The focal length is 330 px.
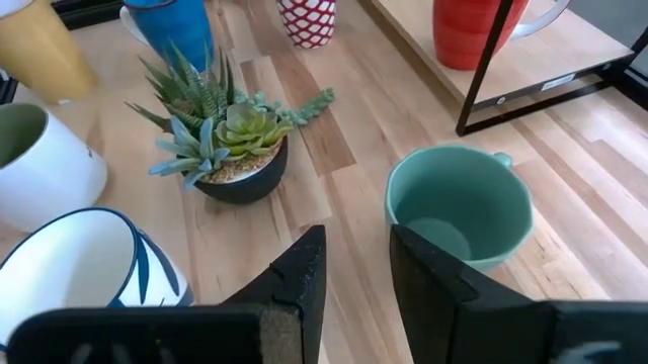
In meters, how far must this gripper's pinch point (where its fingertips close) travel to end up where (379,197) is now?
0.216

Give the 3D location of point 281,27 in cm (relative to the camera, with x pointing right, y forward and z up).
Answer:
(-7.5, 50.8, 24.1)

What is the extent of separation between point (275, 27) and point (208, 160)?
0.341 m

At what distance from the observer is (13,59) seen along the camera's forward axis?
38.0 cm

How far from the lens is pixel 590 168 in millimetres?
321

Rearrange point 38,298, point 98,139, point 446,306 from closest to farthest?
point 446,306, point 38,298, point 98,139

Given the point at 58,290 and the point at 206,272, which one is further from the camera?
the point at 206,272

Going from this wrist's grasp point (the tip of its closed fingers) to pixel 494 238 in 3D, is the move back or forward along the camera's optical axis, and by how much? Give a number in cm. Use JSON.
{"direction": "forward", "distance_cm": 12.5}

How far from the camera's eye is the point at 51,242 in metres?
0.207

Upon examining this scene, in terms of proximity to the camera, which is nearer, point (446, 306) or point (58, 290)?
point (446, 306)

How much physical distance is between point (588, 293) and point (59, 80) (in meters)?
0.618

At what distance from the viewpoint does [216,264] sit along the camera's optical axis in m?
0.294

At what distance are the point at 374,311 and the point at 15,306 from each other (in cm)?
22.9

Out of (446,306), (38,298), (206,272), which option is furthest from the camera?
(206,272)

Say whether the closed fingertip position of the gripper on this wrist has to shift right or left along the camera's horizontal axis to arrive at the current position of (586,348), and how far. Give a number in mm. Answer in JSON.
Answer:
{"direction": "right", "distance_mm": 18}

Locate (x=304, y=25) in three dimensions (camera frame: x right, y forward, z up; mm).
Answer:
(-35, 436, 209)

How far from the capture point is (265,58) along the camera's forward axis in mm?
465

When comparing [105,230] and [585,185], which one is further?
[585,185]

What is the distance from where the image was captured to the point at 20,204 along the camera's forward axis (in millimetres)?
284

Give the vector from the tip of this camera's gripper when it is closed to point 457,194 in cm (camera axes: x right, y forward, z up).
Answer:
(8.9, 14.9, 0.9)

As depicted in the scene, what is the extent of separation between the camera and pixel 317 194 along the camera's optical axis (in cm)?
32.8

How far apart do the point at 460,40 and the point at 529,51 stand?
0.104 metres

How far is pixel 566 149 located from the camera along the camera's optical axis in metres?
0.336

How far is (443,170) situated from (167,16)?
354mm

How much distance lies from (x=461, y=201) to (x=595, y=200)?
0.484 feet

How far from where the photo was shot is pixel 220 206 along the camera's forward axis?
329mm

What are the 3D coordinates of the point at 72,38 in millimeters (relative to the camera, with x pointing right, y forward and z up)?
(-336, 424, 188)
